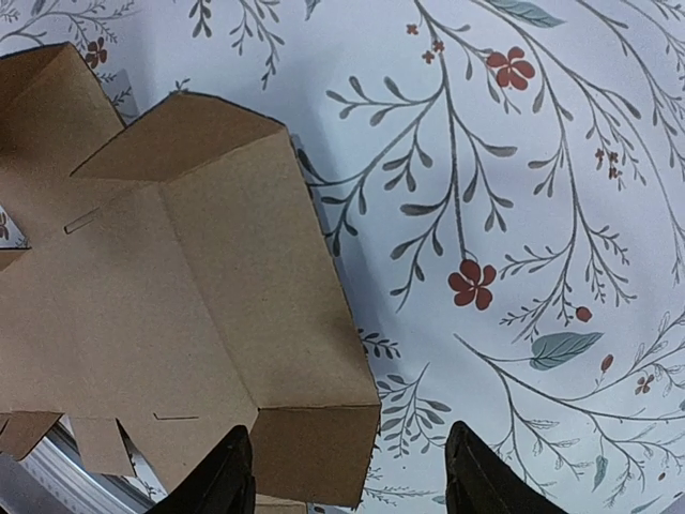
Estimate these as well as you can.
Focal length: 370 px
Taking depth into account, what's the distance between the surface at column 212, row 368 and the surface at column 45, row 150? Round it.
The direct distance between the surface at column 212, row 368 and the surface at column 45, row 150 works out to 13cm.
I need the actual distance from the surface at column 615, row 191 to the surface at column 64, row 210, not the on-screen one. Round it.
The Euclidean distance from the surface at column 615, row 191 to the surface at column 64, row 210 measures 23cm.
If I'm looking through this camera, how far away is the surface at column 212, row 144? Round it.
In this image, the depth of the surface at column 212, row 144 is roughly 10cm.
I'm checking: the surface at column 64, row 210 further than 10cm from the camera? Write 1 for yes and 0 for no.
1
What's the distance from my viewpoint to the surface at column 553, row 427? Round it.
Seen from the camera, the surface at column 553, row 427 lies at a depth of 14cm.
